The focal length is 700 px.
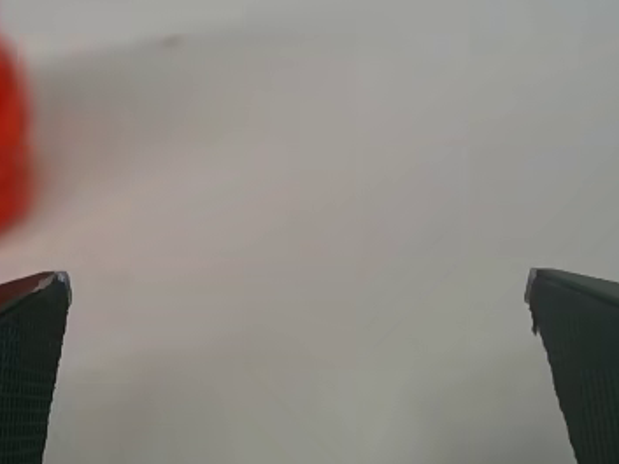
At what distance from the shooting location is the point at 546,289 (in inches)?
3.99

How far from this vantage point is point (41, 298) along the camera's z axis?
89mm

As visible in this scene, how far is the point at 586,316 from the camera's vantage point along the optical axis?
0.091 meters

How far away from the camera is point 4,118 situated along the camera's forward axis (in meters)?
0.171

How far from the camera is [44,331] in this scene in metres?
0.090

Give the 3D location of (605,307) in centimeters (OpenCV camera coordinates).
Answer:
(3.6, 0.9, 8.7)

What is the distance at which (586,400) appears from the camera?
9.1cm

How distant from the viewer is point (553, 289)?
9.9cm

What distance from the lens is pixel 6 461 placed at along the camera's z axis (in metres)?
0.073

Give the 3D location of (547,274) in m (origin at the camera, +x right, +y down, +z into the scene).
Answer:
(0.034, 0.006, 0.103)

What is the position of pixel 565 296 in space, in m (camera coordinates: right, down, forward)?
(0.034, 0.009, 0.096)

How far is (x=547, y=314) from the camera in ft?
0.333
